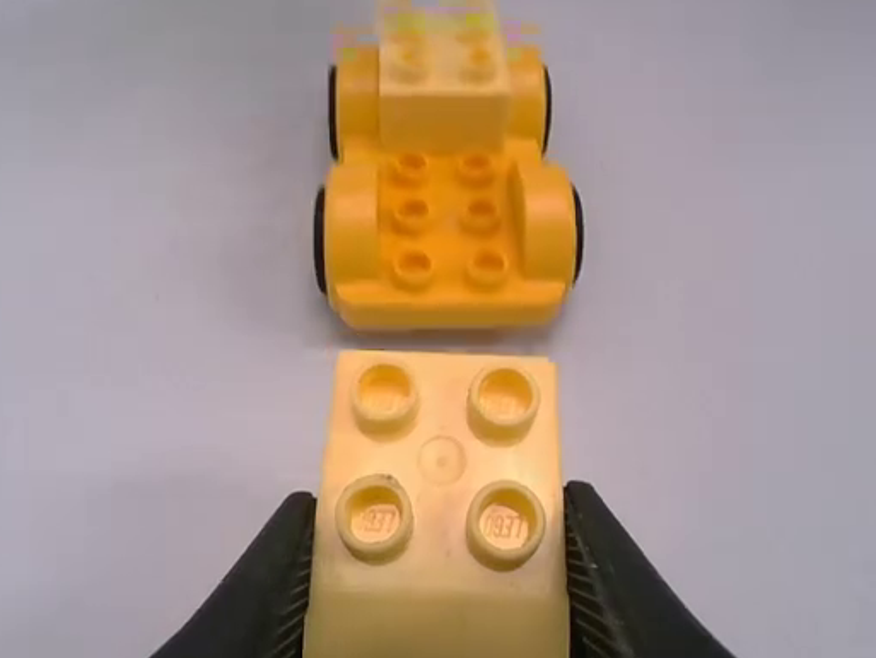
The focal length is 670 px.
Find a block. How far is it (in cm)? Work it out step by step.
Pixel: (439, 575)
Endpoints: (316, 521), (562, 521)
Span in the image = 562 - 316 = 246 px
Real span ≈ 3.1 cm
Distance = focal length × real span / span in the image = 670 × 3.1 / 246 = 8.4 cm
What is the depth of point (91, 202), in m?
0.186
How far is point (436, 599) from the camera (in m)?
0.081
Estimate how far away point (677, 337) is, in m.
0.165
